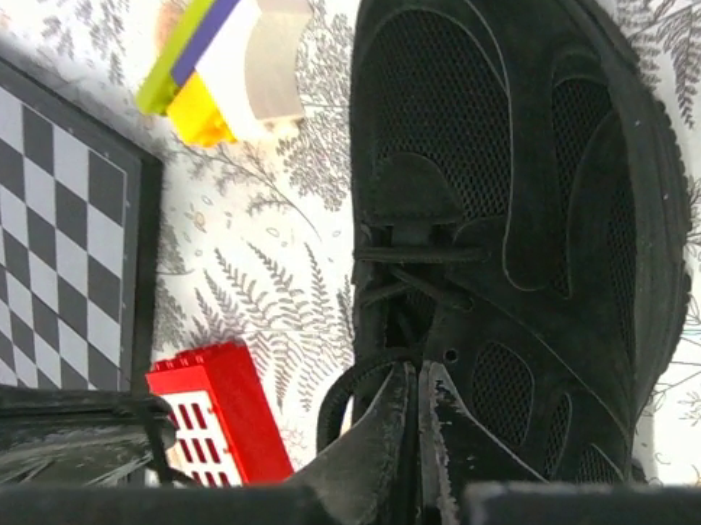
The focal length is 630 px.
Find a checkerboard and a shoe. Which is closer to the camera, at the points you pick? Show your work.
Checkerboard: at (35, 187), depth ≈ 40.6 cm
Shoe: at (522, 201), depth ≈ 17.1 cm
Comparison: 17.1 < 40.6
Closer to the camera: shoe
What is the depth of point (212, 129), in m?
0.29
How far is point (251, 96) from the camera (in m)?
0.26
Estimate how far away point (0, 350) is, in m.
0.53
